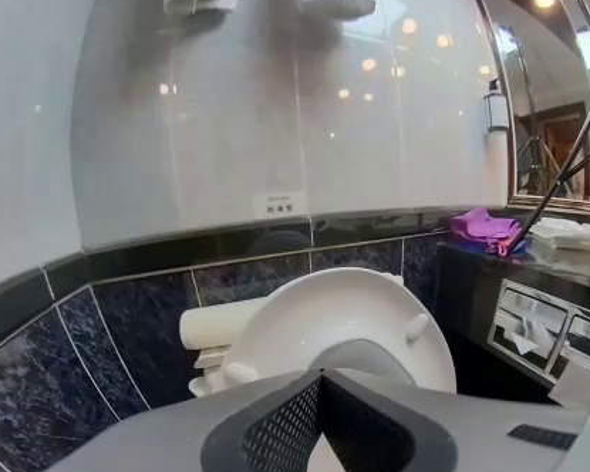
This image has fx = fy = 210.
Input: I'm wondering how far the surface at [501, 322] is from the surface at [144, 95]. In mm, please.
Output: 833
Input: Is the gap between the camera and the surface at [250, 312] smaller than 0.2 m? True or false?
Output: False.
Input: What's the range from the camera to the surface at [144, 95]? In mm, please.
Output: 326
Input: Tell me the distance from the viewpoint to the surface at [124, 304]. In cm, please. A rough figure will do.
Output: 37
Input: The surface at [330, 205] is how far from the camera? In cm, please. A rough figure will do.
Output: 42
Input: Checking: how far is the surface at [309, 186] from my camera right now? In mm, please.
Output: 410
